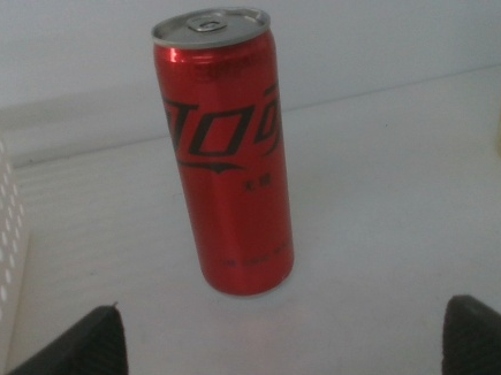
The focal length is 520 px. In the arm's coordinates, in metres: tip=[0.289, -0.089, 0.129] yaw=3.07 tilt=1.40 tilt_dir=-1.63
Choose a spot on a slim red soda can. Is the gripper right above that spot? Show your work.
Slim red soda can: at (228, 150)
Spot straight below the gripper: below the image
Error right in the image ~ -0.021 m
Error up in the image ~ 0.127 m
Image right, in the arm's axes = (cos(yaw), sin(yaw)) = (cos(3.07), sin(3.07)) = (-0.997, 0.072)
Image up, in the arm's axes = (-sin(yaw), cos(yaw)) = (-0.072, -0.997)
Move = error right * image right + error up * image up = -0.021 * (-0.997, 0.072) + 0.127 * (-0.072, -0.997) = (0.012, -0.128) m
New position = tip + move = (0.289, -0.089) + (0.012, -0.128) = (0.301, -0.217) m
Length of the move = sqrt(0.012**2 + (-0.128)**2) = 0.129 m
Lined up (within 0.02 m)? 0.129 >= 0.02, so no
